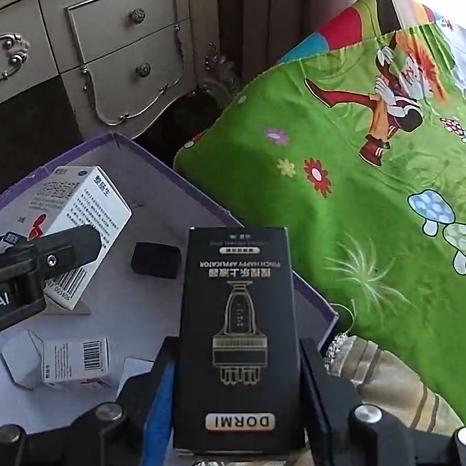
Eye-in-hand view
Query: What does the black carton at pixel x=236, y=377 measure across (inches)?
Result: 1.4in wide.
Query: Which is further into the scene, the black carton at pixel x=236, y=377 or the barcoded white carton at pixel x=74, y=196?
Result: That's the barcoded white carton.
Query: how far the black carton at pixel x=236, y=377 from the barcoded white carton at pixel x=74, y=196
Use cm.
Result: Roughly 11.7cm.
